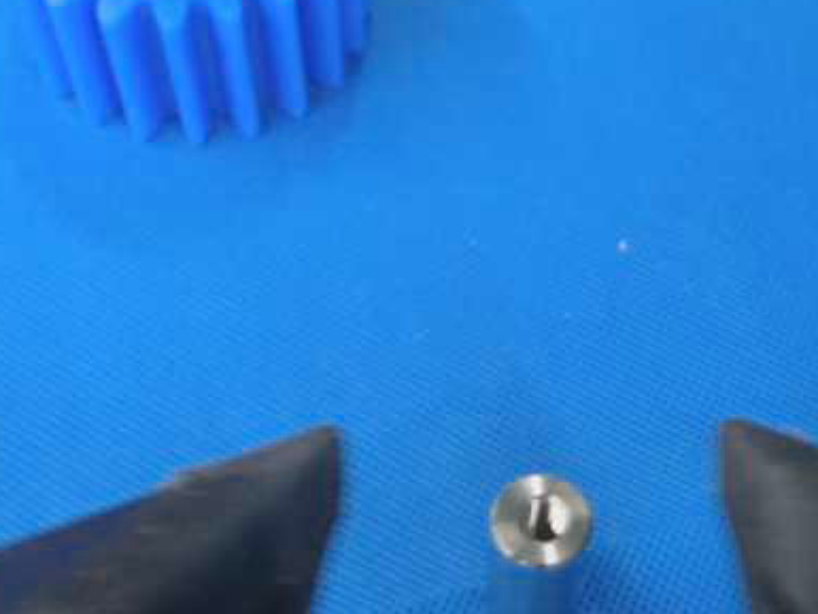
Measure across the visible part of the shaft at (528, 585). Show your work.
True size ≈ 1.1 cm
Opposite edges: (490, 584), (579, 588)
Apparent size = √((579 - 490)² + (588 - 584)²) = 89 px
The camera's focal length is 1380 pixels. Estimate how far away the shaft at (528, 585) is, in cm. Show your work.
Depth = focal length · true size / apparent size = 1380 · 1.1 / 89 = 17.1 cm
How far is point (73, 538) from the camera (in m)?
0.116
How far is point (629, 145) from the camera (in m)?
0.258
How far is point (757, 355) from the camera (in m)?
0.234
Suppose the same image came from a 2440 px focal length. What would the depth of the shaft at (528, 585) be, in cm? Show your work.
Depth = focal length · true size / apparent size = 2440 · 1.1 / 89 = 30.2 cm
